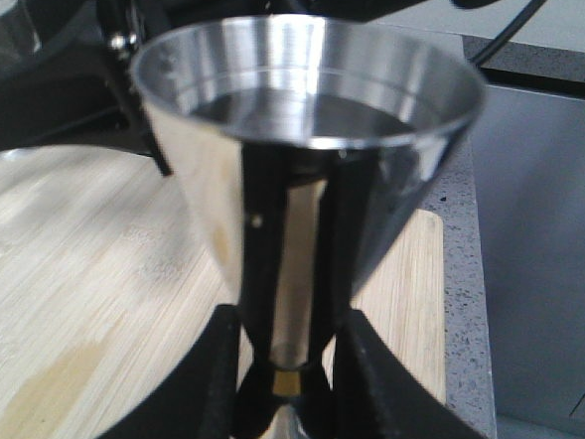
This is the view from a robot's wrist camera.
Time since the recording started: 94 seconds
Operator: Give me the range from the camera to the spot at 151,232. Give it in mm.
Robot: The spot at 151,232 sits about 248 millimeters away.
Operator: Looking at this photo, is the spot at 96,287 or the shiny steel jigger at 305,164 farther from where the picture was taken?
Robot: the spot at 96,287
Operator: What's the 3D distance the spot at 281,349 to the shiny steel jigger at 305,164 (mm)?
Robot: The distance is about 53 millimeters.
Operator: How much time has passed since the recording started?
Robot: 94 seconds have passed since the recording started.
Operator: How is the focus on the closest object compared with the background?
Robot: Close object blurry, background sharper
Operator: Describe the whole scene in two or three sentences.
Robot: A reflective metal cup that narrows toward its base fills the middle of the view, with dark gripper fingers at the bottom edge. Behind it are a pale wooden board on a speckled grey counter and some black, curved parts at the top left. A plain grey surface is visible on the right.
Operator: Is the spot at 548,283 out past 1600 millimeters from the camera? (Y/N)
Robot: N.
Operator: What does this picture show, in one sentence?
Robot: A shiny metal cone-shaped cup is seen close up in front of the camera, above a light wooden board on a speckled countertop.
